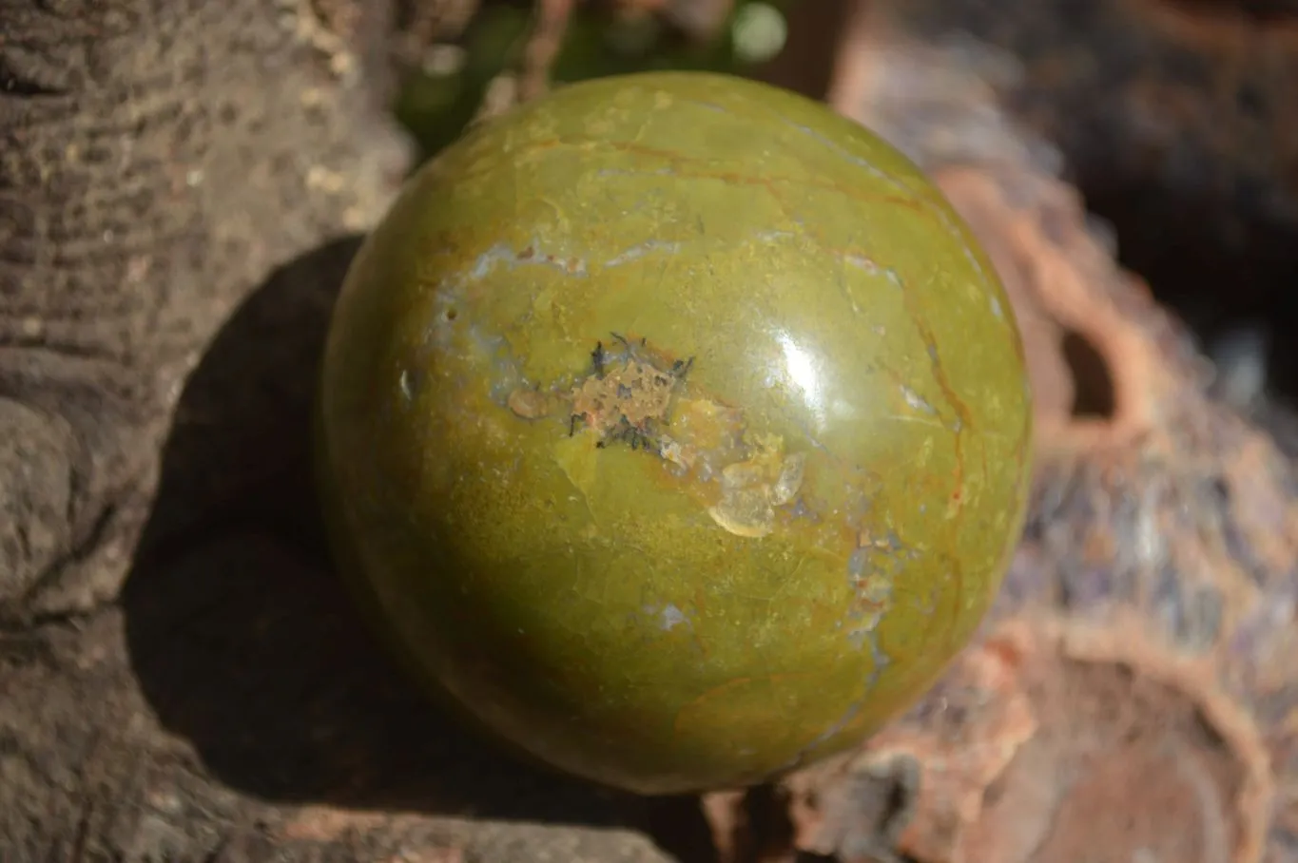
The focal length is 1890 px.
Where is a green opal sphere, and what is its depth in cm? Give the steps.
Location: (675, 431)
Endpoints: (447, 151), (903, 706)
Size in pixels = sqrt((903 - 447)**2 + (706 - 151)**2) = 718 px
True size ~ 6.5 cm
Depth = focal length * true size / size in pixels = 1890 * 6.5 / 718 = 17.1 cm
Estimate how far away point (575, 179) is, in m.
0.17
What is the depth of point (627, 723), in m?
0.17
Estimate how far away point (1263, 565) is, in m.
0.24
